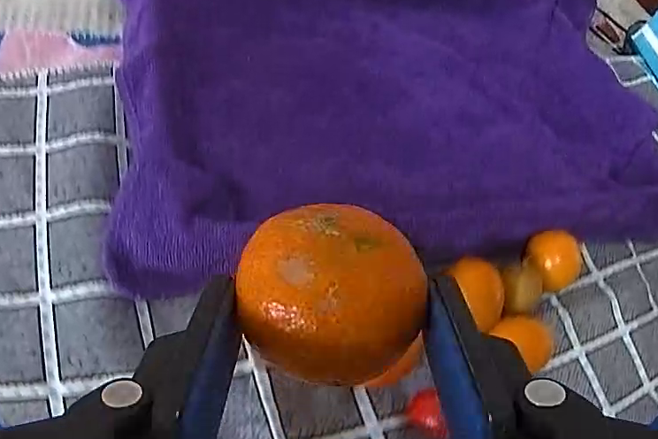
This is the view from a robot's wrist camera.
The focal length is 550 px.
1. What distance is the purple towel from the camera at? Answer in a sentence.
From the viewpoint of this photo, the purple towel is 346 mm away.
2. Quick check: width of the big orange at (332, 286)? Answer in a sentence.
To grasp the big orange at (332, 286), the gripper must open about 39 mm.
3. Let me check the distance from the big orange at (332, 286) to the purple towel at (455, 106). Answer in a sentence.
The big orange at (332, 286) and the purple towel at (455, 106) sit about 262 mm from each other.
